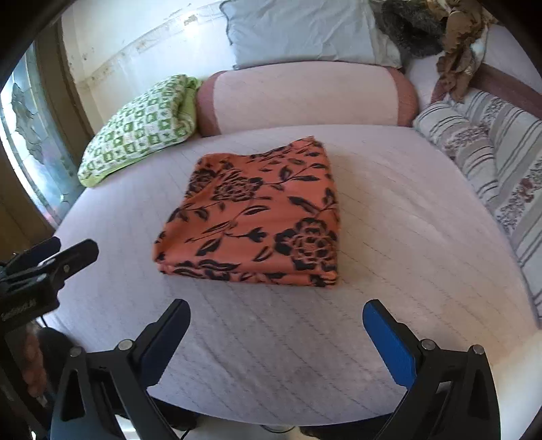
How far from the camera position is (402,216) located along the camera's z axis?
29.4cm

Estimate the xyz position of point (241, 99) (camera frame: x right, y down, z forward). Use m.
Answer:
(-0.104, -0.463, 0.595)

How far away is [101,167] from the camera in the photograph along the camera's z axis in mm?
538

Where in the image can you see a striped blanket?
(501, 162)

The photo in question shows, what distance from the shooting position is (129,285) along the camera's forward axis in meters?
0.26

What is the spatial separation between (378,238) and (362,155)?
26.5cm

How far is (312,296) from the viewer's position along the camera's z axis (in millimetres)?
229

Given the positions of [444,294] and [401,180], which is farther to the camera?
[401,180]

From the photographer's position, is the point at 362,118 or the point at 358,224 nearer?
the point at 358,224

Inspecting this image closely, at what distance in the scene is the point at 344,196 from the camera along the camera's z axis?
13.41 inches

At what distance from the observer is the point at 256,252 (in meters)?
0.22

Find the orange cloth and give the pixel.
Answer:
(257, 216)

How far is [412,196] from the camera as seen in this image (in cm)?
32.2

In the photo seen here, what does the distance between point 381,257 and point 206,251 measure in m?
0.22

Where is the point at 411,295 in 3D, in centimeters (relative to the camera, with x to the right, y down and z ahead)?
(17.1, 7.5, 20.5)

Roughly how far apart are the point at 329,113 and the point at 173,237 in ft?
2.06

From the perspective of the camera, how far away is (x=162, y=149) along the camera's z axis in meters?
0.59

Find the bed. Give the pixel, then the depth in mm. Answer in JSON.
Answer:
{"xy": [406, 237], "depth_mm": 265}

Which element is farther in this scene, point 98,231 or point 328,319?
point 98,231

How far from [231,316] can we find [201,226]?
0.406 ft
